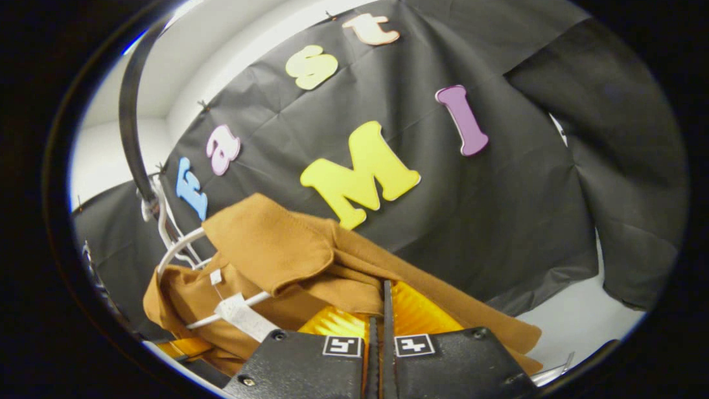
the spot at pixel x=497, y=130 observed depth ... 620 mm
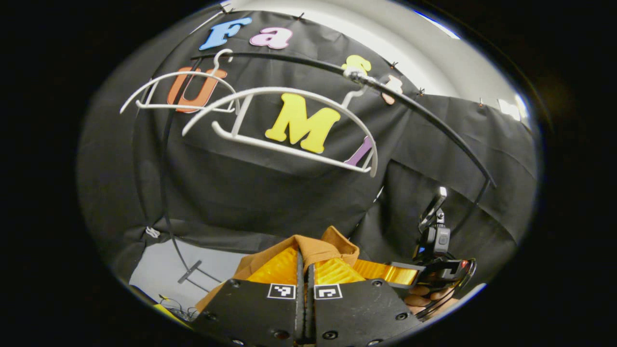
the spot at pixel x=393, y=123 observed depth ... 764 mm
